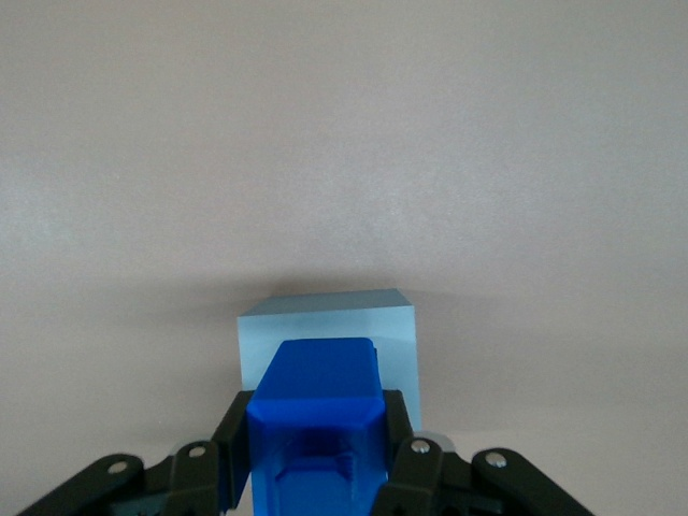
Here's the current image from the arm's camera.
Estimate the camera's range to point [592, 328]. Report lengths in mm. 288 mm
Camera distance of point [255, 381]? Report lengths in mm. 212 mm
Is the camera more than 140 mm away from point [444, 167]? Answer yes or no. yes
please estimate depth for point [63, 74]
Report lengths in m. 0.280 m
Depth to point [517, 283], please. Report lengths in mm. 286 mm
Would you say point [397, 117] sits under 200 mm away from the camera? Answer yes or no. no
